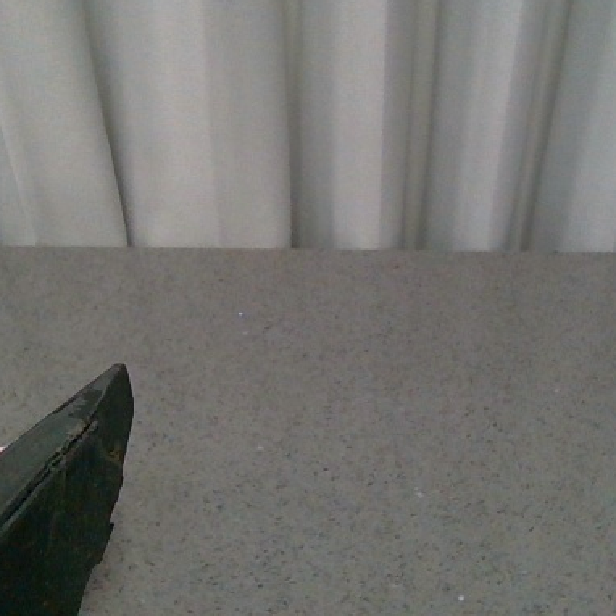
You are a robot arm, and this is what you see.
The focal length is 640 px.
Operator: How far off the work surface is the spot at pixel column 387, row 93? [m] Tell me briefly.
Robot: Its height is 0.169 m.
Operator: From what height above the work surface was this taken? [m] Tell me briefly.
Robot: It's 0.367 m up.
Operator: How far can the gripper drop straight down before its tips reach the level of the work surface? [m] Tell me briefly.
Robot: The tips are 0.296 m up.
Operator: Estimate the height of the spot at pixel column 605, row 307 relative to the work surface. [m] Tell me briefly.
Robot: It's 0.000 m up.
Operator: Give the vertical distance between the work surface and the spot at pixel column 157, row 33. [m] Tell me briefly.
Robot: Its height is 0.226 m.
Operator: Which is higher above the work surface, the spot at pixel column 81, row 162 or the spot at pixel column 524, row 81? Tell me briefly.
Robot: It's the spot at pixel column 524, row 81.
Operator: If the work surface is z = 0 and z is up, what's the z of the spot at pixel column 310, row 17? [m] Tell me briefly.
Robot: Its height is 0.235 m.
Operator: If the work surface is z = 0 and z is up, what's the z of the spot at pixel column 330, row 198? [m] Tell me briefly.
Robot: Its height is 0.046 m.
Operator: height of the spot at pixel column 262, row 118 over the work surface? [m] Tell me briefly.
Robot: It's 0.143 m up.
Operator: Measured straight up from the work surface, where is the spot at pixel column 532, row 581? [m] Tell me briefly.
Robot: It's 0.000 m up.
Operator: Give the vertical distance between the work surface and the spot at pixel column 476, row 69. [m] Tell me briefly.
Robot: It's 0.187 m up.
